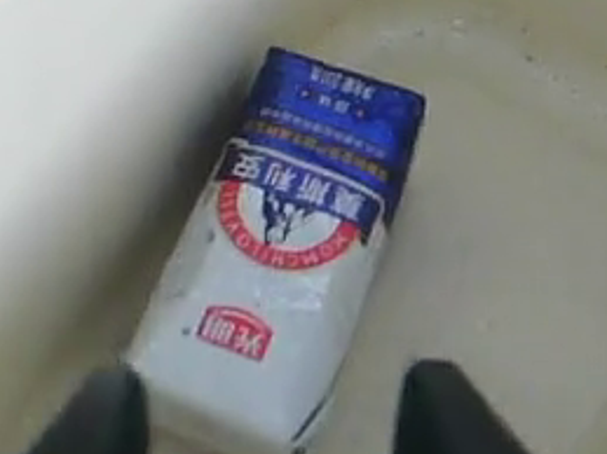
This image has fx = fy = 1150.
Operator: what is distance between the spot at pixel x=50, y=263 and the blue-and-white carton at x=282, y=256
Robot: approx. 0.056 m
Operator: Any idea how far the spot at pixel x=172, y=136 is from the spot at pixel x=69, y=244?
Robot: approx. 0.040 m
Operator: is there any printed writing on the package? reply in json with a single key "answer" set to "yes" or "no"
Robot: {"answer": "yes"}
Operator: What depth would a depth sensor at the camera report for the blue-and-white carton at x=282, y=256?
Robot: approx. 0.281 m
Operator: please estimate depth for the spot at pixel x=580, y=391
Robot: approx. 0.316 m
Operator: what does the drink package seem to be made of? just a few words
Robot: coated paper or cardboard
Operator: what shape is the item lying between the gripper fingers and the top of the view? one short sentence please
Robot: it's a rectangular box shape.
